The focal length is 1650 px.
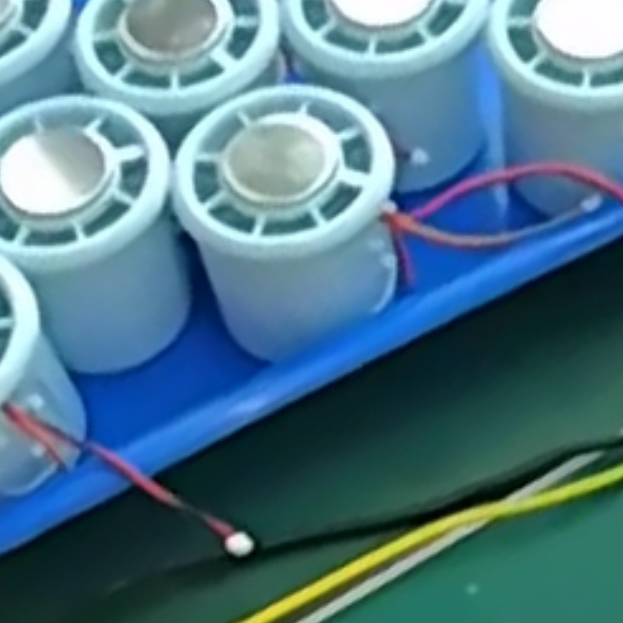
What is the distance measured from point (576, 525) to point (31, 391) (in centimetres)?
14.4

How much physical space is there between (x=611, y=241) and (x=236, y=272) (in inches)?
3.98

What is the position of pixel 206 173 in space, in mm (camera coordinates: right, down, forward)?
(-27, -35, 434)

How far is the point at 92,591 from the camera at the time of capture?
42.2 cm

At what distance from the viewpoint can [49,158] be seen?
45.0 centimetres

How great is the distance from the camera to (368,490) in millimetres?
443

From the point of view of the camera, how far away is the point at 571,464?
43.7 cm

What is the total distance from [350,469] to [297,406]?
2.5 centimetres

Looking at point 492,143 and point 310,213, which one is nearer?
point 310,213

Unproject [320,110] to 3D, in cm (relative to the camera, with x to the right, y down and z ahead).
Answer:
(0.3, -5.3, 44.2)

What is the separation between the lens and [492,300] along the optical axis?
0.440m

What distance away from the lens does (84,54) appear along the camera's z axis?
462 mm

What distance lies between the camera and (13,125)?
0.450 meters

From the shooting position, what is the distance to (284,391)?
42.7 cm

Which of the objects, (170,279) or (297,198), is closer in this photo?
(297,198)

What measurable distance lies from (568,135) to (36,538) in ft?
0.589

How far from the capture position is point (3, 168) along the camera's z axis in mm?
441

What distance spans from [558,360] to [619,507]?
0.152 ft

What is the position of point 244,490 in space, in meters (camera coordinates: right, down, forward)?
(-0.017, 0.046, 0.429)

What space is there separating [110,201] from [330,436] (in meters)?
0.084
